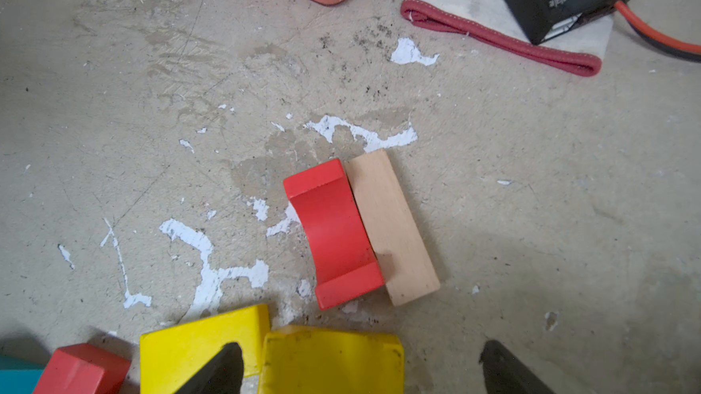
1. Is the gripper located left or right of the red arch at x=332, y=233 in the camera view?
right
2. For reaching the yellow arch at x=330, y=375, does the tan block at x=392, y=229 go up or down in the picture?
down
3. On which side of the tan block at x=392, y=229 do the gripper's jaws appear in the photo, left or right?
left
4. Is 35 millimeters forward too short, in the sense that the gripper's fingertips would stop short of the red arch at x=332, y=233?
yes
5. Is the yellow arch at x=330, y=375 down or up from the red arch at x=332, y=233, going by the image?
down
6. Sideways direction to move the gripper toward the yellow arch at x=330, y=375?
left
